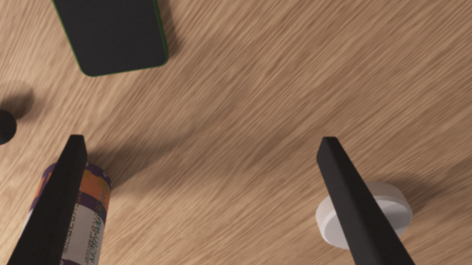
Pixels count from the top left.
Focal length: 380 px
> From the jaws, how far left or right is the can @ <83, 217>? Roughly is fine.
Left: 9 centimeters
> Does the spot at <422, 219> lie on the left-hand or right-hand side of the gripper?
Right
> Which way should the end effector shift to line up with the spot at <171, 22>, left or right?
Left
